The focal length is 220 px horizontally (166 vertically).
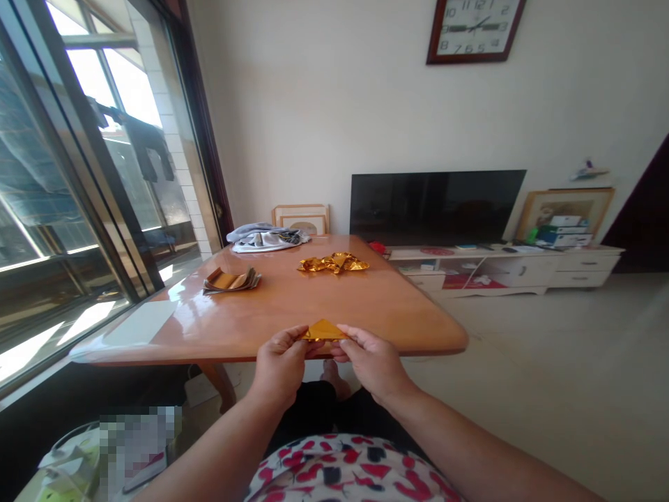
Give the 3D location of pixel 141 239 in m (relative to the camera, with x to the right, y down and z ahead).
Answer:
(-0.807, -0.064, 0.850)

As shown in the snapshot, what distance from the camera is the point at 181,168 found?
148.8 cm

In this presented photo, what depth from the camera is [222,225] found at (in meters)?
1.65

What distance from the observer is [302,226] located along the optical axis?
78.21 inches

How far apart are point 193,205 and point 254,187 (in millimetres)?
538

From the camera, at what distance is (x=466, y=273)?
2.07m

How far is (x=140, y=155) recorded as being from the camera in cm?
224.4

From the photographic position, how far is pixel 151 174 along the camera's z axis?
7.664 ft

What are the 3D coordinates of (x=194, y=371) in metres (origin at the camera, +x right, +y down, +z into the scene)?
(-0.772, 0.882, 1.118)

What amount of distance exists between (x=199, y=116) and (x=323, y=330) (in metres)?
1.77

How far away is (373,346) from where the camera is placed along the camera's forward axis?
0.33 metres

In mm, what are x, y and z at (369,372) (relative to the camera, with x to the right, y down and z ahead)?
(44, 208, 286)

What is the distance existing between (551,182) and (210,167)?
8.576 ft

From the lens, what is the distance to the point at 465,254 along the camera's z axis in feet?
6.09

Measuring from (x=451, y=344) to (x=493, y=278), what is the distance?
6.528ft

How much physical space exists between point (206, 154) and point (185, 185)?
1.099 feet

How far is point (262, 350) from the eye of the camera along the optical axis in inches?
12.20

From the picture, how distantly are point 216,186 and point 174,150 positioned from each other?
376 millimetres
